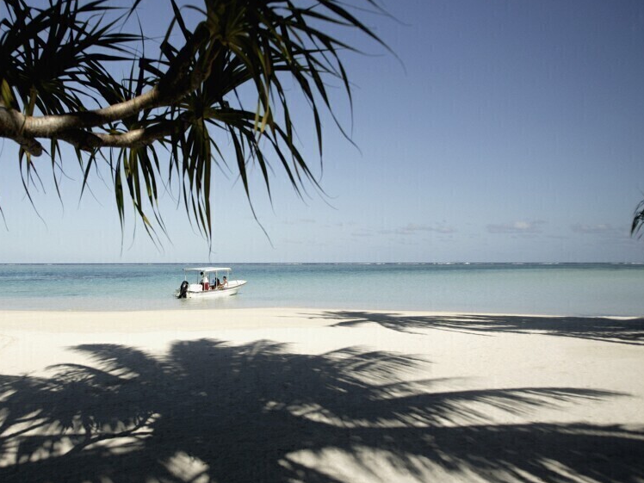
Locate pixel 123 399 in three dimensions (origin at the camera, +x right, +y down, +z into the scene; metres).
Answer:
(-2.35, 1.86, 4.72)

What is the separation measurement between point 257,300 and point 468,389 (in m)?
20.2

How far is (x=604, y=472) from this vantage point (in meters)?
3.44

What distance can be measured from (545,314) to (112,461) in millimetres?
17299

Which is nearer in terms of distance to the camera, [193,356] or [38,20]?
[38,20]

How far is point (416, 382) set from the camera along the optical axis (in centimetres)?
581

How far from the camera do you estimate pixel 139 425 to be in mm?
3907

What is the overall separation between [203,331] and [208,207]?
331 inches

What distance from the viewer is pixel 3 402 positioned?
4326 millimetres

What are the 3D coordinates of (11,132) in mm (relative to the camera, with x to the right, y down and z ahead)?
(-1487, -526, 1925)

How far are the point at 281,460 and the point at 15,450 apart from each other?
7.35 ft

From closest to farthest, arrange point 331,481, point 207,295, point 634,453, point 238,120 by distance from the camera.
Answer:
1. point 238,120
2. point 331,481
3. point 634,453
4. point 207,295

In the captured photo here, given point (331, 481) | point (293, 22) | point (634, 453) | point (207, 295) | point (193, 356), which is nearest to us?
point (293, 22)

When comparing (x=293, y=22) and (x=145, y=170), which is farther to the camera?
(x=145, y=170)

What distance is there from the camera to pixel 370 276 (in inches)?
2618

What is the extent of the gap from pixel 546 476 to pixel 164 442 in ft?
9.79

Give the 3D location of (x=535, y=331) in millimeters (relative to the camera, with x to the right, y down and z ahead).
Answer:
(4542, 2026, 10409)

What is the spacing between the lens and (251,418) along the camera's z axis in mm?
4287

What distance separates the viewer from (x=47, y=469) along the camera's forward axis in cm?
288

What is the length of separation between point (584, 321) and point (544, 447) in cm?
949

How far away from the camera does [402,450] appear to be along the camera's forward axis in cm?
364

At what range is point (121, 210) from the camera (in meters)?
2.74
